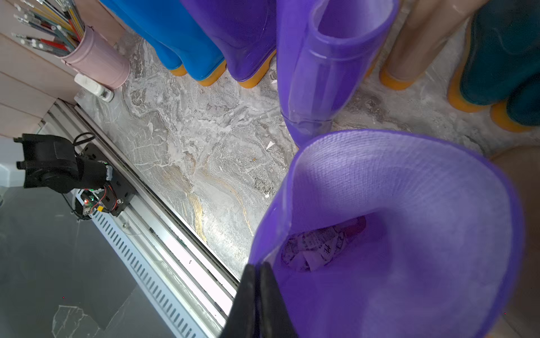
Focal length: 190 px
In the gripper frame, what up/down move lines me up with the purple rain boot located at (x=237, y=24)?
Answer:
up by 5.6 inches
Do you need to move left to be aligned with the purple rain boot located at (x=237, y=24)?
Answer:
yes
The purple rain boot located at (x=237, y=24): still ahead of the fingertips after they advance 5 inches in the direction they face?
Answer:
yes
